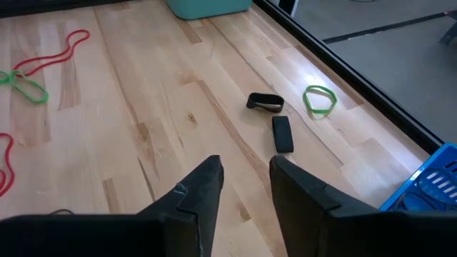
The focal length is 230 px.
Measured from the fingertips, the blue basket at x=437, y=183 is 30.7cm away.
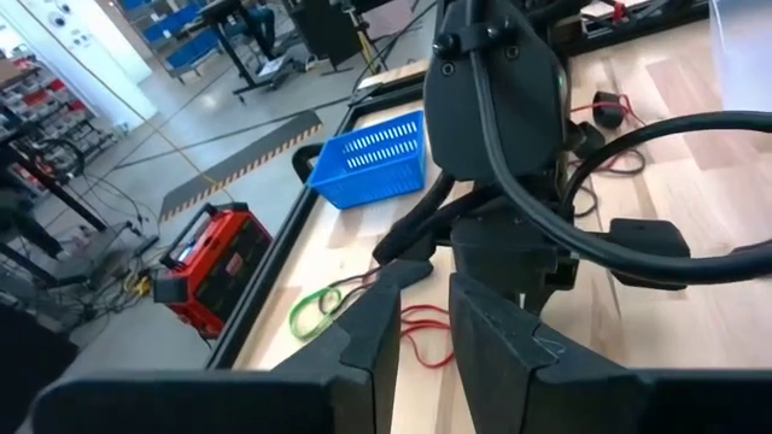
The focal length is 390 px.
Measured from the fingertips, the blue basket at x=360, y=174 is 37.4cm away.
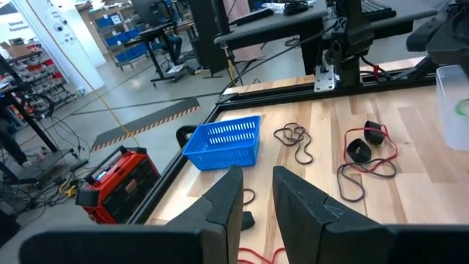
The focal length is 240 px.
Measured from the fingertips, the blue basket at x=212, y=150 is 35.1cm away.
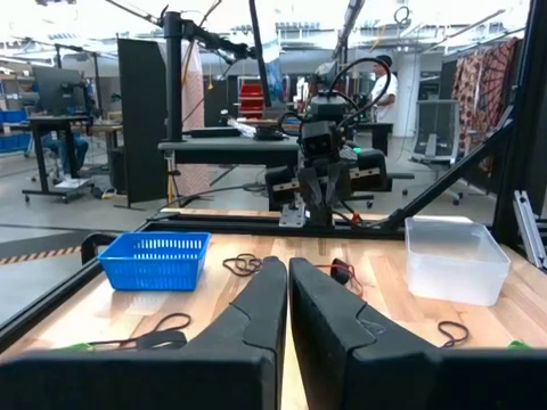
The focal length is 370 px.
Measured from the fingertips, the blue basket at x=153, y=261 is 44.7cm away.
